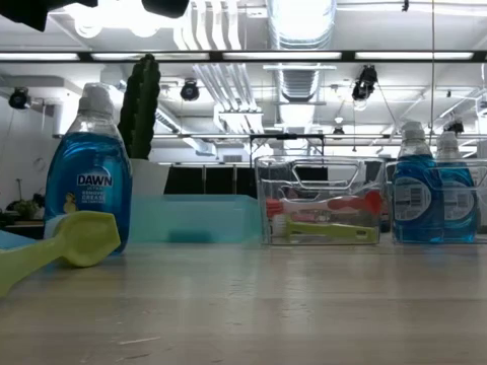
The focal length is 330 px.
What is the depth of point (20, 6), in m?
0.34
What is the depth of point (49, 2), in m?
0.34
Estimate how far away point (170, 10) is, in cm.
35.8
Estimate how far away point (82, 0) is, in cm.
33.2
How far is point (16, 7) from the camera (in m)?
0.34
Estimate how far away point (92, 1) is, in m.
0.34
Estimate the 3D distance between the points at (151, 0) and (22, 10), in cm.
13.2
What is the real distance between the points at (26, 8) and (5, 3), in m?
0.02
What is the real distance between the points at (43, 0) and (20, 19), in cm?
3.5
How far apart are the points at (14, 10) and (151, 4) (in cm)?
13.6
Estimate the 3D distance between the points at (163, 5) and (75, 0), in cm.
8.4
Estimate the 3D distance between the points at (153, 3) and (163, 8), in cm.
1.0
